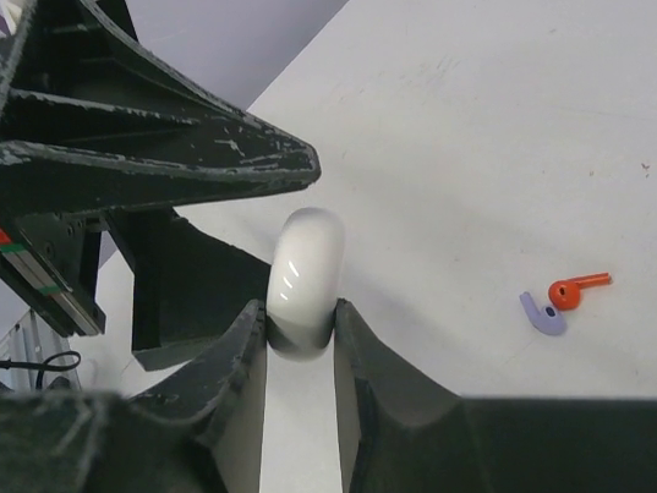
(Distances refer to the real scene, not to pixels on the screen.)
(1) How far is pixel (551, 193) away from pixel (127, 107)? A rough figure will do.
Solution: ~27 cm.
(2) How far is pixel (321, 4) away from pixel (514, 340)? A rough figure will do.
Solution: ~65 cm.
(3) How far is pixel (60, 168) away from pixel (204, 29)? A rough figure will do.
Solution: ~63 cm.
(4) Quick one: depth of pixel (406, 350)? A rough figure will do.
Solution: ~30 cm.
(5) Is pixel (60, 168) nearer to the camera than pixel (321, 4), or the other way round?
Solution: Pixel (60, 168).
